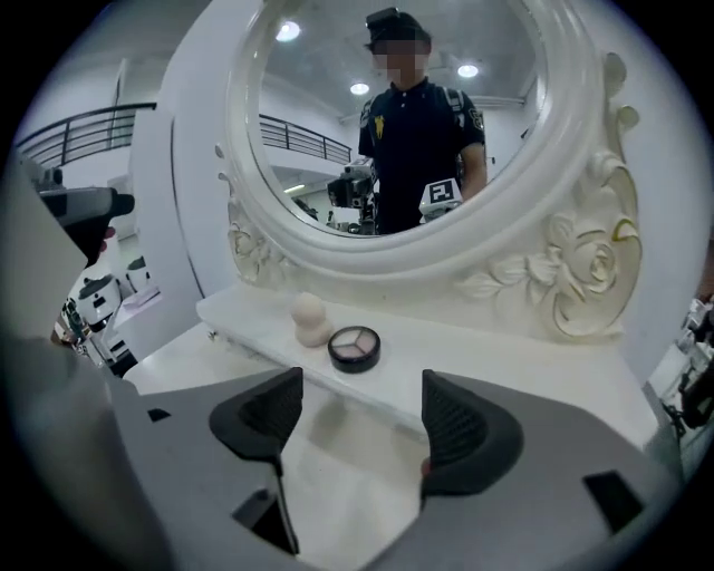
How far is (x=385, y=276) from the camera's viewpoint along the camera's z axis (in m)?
0.183

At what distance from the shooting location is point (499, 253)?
0.129 m

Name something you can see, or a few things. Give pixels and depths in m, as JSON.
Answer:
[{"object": "round black eyeshadow compact", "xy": [356, 348], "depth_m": 0.150}, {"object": "beige makeup sponge", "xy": [309, 319], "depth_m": 0.165}]

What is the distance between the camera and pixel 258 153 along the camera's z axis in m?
0.241

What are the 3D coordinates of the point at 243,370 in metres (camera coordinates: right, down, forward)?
(-0.207, 0.151, 0.251)

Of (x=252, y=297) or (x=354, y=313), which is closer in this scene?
(x=354, y=313)

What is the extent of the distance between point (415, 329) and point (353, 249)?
4.73 inches

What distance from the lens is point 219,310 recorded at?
27.0 centimetres

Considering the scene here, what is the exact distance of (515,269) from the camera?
0.418 ft

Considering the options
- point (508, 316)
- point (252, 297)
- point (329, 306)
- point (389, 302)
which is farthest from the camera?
point (252, 297)

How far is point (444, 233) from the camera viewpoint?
13.7 centimetres

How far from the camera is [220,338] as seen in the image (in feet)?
0.913

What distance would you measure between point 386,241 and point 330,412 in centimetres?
22.2

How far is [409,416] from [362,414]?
10.6 centimetres

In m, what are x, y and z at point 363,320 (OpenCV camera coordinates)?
(0.006, 0.045, 0.221)

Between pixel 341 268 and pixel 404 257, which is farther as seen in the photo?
pixel 341 268

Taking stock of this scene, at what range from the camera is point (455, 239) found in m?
0.133

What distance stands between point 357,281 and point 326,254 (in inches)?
2.05
